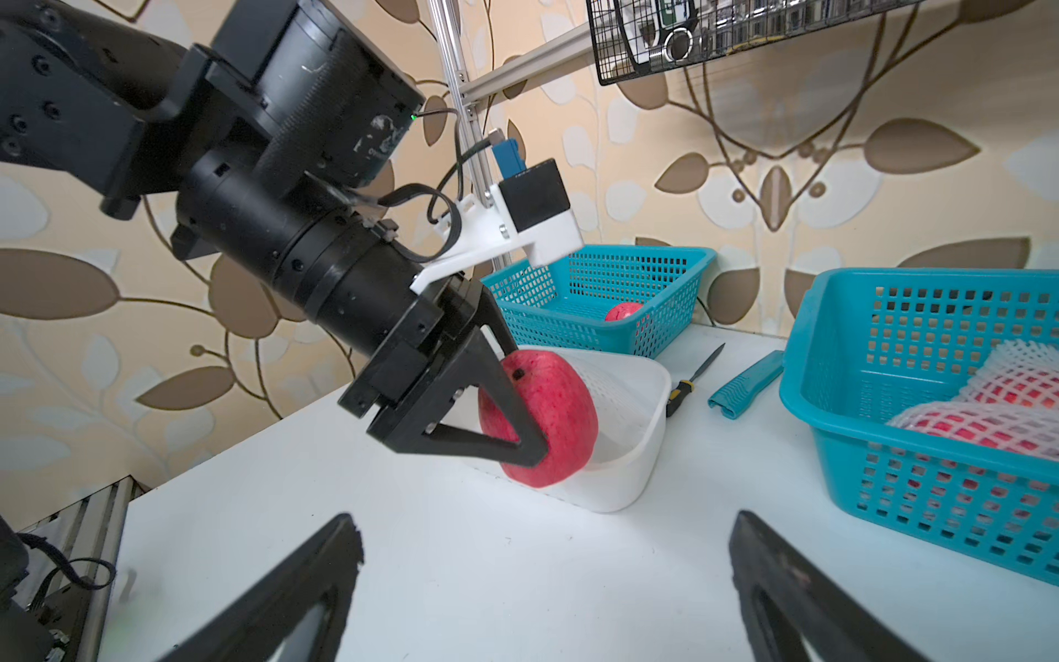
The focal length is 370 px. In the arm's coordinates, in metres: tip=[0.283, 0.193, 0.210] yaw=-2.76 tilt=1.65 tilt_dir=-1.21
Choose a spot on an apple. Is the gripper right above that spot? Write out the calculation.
Apple: at (563, 412)
Spot straight below the gripper: below the picture
Error right in the picture ≈ 0.006 m
Error up in the picture ≈ 0.113 m
Picture right, in the arm's axes = (cos(yaw), sin(yaw)) = (cos(-2.76), sin(-2.76)) = (-0.928, -0.372)
Picture up, in the arm's axes = (-sin(yaw), cos(yaw)) = (0.372, -0.928)
Move = error right × picture right + error up × picture up = 0.006 × (-0.928, -0.372) + 0.113 × (0.372, -0.928) = (0.036, -0.107) m
Target = tip + move = (0.283, 0.193) + (0.036, -0.107) = (0.319, 0.086) m
Distance to move = √(0.036² + (-0.107)²) = 0.113 m
Lined up (within 0.02 m)? 0.113 ≥ 0.02, so no
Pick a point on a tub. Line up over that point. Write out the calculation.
Tub: at (625, 469)
Spot straight below the gripper: below the picture
Error right in the picture ≈ 0.040 m
Error up in the picture ≈ 0.167 m
Picture right, in the arm's axes = (cos(yaw), sin(yaw)) = (cos(-2.76), sin(-2.76)) = (-0.928, -0.372)
Picture up, in the arm's axes = (-sin(yaw), cos(yaw)) = (0.372, -0.928)
Move = error right × picture right + error up × picture up = 0.040 × (-0.928, -0.372) + 0.167 × (0.372, -0.928) = (0.025, -0.170) m
Target = tip + move = (0.283, 0.193) + (0.025, -0.170) = (0.308, 0.023) m
Distance to move = √(0.025² + (-0.170)²) = 0.172 m
Lined up before the move (within 0.02 m)? 0.172 ≥ 0.02, so no
